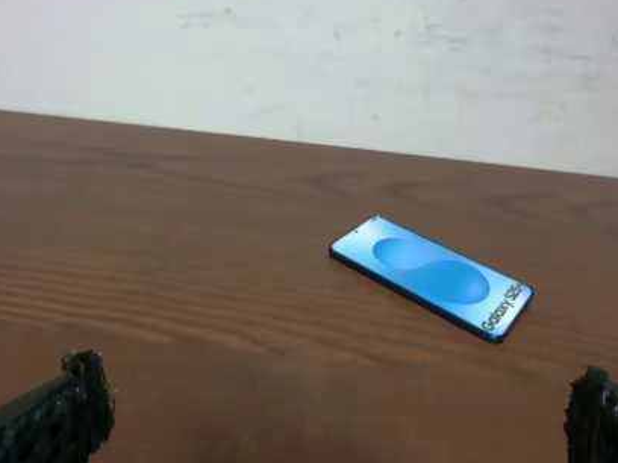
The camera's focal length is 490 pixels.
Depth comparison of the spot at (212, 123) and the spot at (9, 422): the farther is the spot at (212, 123).
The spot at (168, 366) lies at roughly 30.4 centimetres from the camera.
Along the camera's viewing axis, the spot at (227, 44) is 54.8 centimetres out.
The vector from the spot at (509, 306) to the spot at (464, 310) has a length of 3.6 centimetres.
